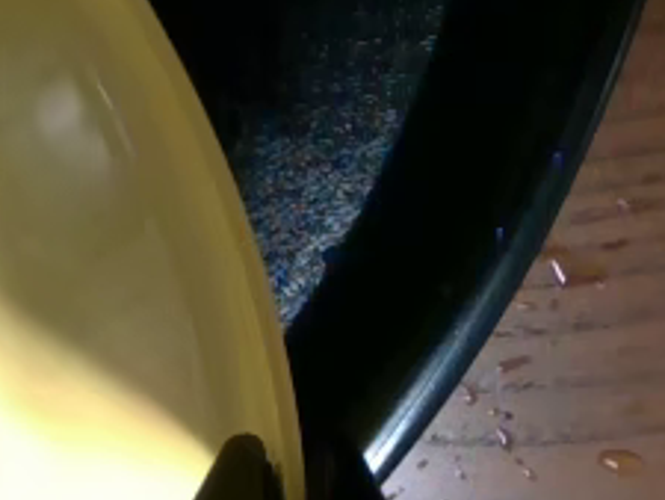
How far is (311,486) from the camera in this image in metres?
0.083

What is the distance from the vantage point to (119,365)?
0.101 m

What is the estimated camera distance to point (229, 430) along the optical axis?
3.96 inches

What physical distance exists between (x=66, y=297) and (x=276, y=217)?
0.037 metres

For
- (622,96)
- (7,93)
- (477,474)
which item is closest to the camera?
(7,93)

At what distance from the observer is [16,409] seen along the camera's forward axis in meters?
0.105

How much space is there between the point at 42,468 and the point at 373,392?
0.155 feet

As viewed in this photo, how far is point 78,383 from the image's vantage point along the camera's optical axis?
102mm

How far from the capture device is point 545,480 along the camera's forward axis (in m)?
0.154

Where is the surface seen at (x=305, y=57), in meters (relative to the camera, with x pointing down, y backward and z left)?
(-0.024, -0.120, 0.003)

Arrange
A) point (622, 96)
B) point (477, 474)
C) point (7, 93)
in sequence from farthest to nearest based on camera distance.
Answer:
point (477, 474) → point (622, 96) → point (7, 93)

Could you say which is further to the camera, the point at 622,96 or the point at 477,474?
the point at 477,474

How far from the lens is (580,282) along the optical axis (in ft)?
0.459

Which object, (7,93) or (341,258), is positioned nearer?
(7,93)

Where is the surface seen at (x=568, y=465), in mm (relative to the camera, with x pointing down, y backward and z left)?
(33, -153, -36)

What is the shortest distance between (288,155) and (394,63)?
0.060ft

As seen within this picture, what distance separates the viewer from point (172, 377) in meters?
0.100

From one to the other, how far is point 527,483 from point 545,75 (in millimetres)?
67

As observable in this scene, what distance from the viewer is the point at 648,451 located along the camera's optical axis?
15.3cm

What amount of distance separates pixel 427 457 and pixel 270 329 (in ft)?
0.211

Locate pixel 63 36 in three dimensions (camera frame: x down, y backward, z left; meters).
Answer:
(-0.020, -0.088, 0.025)

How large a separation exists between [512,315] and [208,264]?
6.1 cm
